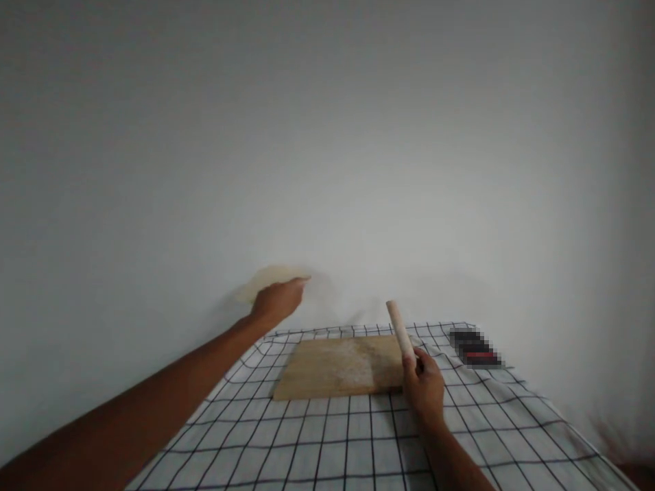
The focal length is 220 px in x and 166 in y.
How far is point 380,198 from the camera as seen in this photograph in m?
0.594

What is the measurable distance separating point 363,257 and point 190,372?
0.456m

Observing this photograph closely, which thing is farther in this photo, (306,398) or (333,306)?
(333,306)

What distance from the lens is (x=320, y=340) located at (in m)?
0.617

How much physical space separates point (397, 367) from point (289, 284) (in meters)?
0.340

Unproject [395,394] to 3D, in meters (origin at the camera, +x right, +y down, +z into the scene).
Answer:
(0.130, 0.377, 0.392)

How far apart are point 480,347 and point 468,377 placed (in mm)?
129

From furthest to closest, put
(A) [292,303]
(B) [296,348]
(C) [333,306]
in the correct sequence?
1. (C) [333,306]
2. (B) [296,348]
3. (A) [292,303]

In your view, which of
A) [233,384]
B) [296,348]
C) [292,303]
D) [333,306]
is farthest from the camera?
[333,306]

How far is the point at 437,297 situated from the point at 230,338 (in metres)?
0.520

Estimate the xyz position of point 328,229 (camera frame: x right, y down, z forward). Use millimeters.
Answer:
(9, -61, 633)

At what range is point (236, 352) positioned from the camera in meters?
0.331

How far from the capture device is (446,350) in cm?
49.4

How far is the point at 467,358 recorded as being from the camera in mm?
445

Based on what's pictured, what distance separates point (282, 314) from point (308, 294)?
0.280m

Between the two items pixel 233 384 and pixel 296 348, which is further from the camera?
pixel 296 348

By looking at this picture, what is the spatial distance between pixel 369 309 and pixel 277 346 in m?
0.281

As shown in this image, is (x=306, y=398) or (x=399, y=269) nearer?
(x=306, y=398)

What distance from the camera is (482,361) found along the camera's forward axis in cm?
42.8

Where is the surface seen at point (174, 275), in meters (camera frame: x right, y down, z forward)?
(-0.395, 0.108, 0.669)

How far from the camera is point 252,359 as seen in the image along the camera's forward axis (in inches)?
23.01

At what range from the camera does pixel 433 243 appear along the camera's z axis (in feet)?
1.851

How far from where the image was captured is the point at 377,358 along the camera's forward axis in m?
0.494
